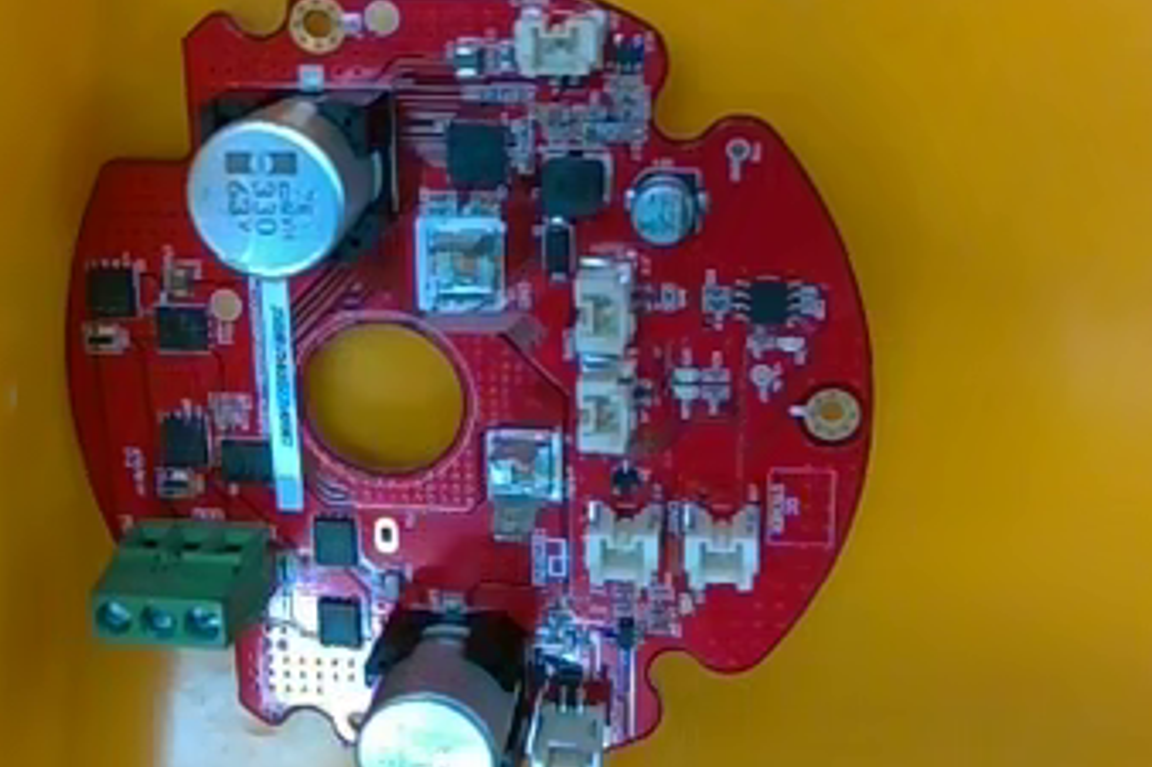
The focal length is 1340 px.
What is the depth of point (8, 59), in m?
0.123
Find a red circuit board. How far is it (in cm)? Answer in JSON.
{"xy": [771, 410], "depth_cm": 14.7}
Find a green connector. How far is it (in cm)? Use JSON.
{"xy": [165, 584], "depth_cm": 14.6}
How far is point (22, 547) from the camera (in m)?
0.144
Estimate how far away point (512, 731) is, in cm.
15.3
